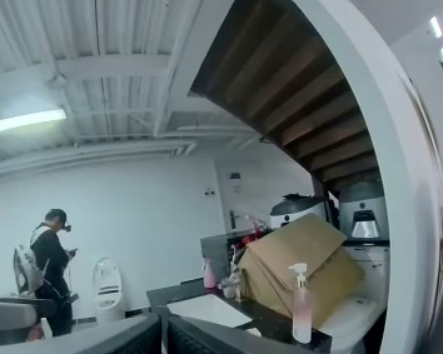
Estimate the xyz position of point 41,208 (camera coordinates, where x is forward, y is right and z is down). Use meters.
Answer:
(1.875, -2.523, 0.328)

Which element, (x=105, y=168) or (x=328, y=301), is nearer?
(x=328, y=301)

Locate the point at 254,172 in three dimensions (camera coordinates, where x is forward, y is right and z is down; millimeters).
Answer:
(3950, 668, -81)

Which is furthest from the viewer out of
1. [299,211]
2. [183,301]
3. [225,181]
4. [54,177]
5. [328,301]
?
[225,181]

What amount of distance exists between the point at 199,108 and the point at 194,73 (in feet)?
2.02

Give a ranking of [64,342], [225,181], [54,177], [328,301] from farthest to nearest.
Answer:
[225,181], [54,177], [328,301], [64,342]

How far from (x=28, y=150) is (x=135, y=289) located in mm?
2742

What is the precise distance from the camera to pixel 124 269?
7.279 ft

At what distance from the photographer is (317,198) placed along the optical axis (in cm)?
188.5

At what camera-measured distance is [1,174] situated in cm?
162.5

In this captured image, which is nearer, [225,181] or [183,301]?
[183,301]

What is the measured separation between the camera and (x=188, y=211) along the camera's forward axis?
3.01 metres

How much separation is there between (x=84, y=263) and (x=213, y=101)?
2711 millimetres

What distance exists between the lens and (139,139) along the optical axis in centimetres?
284.4

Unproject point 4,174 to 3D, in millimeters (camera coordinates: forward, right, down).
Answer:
(1649, -3123, -252)

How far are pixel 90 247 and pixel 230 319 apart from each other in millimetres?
2365

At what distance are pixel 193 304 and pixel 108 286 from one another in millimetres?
1915

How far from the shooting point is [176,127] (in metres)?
2.73

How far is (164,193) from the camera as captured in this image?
2900 millimetres

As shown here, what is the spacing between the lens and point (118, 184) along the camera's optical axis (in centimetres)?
257.0

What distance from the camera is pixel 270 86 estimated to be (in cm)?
192.4

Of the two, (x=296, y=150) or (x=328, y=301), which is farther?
(x=296, y=150)

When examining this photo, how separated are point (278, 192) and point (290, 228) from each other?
327.7 cm
